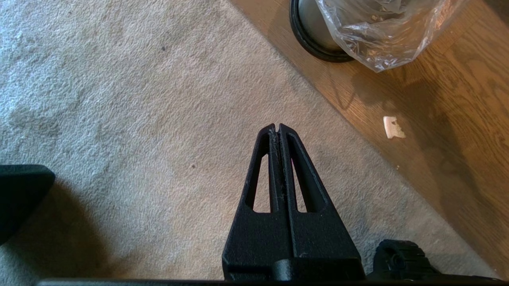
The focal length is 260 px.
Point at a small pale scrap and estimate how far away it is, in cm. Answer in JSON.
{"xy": [393, 129], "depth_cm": 61.9}
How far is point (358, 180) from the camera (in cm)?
62.4
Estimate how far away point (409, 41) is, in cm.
35.9
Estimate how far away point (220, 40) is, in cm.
59.7
